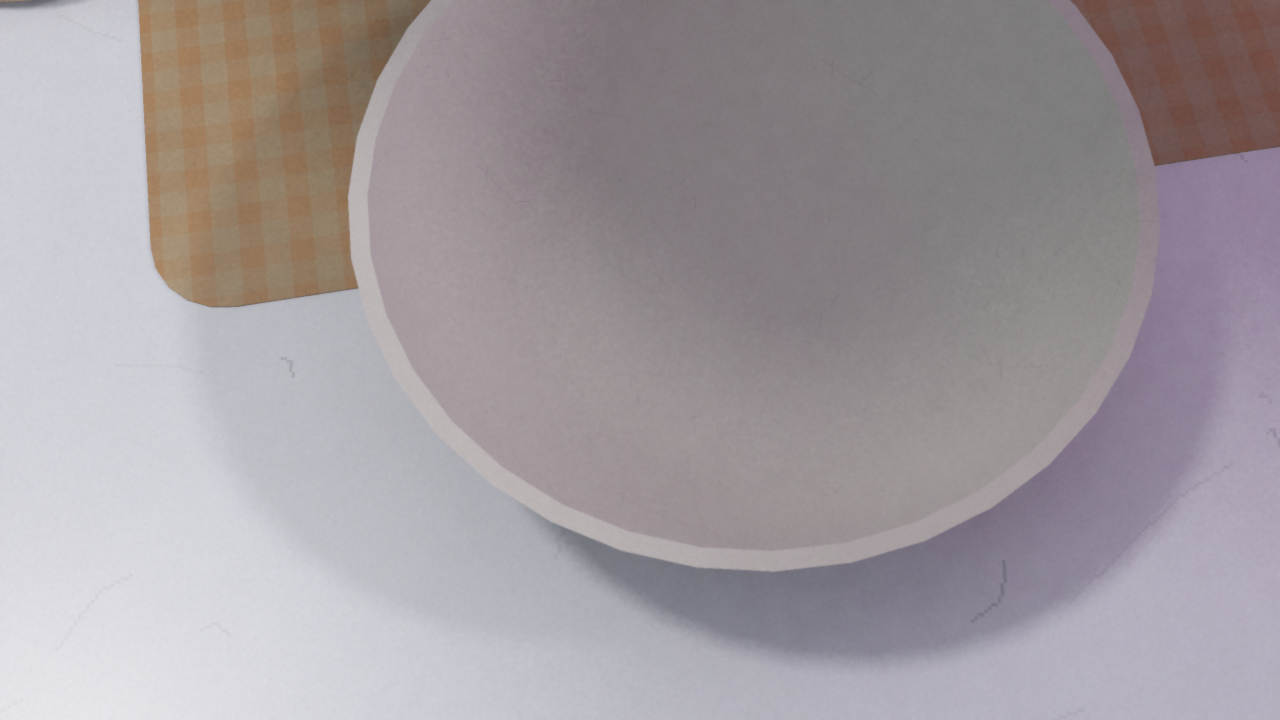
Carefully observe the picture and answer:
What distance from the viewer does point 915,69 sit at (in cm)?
29.8

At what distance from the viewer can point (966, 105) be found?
29.4cm

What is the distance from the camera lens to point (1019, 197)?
28.6 centimetres

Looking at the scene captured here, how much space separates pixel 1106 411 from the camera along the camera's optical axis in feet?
0.932

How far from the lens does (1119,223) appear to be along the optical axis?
267mm

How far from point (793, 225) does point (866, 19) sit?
39 mm

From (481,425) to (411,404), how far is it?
0.032 metres

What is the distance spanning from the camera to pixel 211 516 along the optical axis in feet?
0.918

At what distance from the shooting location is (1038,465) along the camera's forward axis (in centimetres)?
24.6

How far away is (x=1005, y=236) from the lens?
0.286 m

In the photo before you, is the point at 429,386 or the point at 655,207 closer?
the point at 429,386

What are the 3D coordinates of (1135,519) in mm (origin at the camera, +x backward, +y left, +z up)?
(-276, -80, -26)

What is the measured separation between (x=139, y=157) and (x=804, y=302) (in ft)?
0.400

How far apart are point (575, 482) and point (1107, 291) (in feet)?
0.284

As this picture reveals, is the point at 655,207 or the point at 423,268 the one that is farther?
the point at 655,207

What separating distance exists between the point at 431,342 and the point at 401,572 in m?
0.038

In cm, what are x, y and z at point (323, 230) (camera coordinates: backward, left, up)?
(-30.1, 5.5, 2.3)

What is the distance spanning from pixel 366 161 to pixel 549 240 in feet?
0.126

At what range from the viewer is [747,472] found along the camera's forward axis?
27.3 centimetres

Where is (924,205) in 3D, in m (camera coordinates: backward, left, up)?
(-0.296, -0.049, 0.027)
